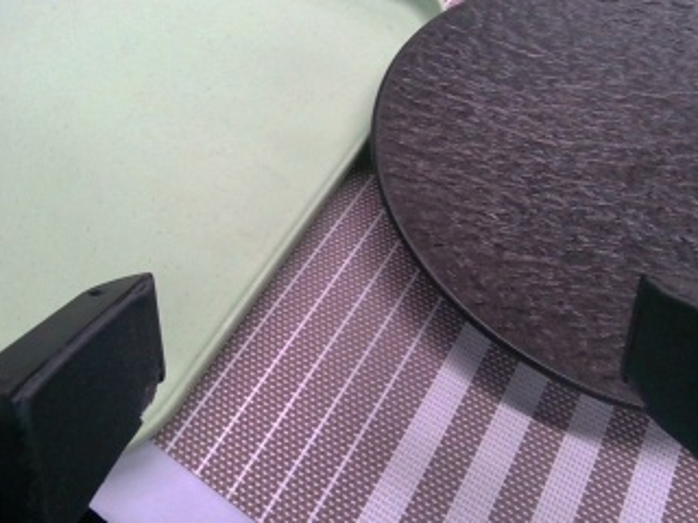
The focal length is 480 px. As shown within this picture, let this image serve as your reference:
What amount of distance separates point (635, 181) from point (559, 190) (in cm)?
3.5

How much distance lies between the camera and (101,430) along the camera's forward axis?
0.071 meters

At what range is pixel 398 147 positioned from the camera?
18.7 centimetres

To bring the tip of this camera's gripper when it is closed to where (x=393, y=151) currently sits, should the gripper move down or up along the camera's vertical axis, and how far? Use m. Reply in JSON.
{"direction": "up", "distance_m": 0.049}

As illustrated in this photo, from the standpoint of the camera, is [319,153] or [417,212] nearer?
[417,212]

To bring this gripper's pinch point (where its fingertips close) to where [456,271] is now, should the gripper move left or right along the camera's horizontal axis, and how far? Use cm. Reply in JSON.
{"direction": "right", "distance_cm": 2.9}

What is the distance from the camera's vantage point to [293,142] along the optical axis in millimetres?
213

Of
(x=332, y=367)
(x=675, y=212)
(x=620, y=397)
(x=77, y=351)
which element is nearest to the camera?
(x=77, y=351)

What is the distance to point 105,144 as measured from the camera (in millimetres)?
211

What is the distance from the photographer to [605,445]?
0.158 m

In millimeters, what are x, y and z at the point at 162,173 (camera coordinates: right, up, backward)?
(-81, 38, -204)

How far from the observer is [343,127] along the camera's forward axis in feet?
0.711

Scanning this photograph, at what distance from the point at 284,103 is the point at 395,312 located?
115 millimetres

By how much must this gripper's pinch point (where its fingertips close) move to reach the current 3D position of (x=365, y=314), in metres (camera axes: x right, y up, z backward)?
(-0.002, -0.014, -0.065)

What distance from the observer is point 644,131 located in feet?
0.681

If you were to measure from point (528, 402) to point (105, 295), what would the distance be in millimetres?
140

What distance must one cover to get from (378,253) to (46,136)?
0.160m

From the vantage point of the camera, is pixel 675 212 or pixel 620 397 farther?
pixel 675 212

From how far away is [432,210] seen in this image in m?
0.176

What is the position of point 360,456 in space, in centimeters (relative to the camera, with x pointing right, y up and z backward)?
(0.4, -6.4, -15.5)

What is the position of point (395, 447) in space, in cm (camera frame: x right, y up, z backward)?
(1.6, -6.2, -15.6)

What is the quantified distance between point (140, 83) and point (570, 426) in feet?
0.778

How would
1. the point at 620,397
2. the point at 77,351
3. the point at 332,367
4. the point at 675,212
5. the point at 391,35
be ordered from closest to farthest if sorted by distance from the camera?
the point at 77,351 → the point at 620,397 → the point at 332,367 → the point at 675,212 → the point at 391,35

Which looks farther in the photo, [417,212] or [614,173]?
[614,173]

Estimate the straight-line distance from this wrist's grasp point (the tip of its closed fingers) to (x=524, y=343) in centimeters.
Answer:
6.4

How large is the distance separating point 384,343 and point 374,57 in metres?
0.147

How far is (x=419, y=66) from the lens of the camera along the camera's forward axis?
206 millimetres
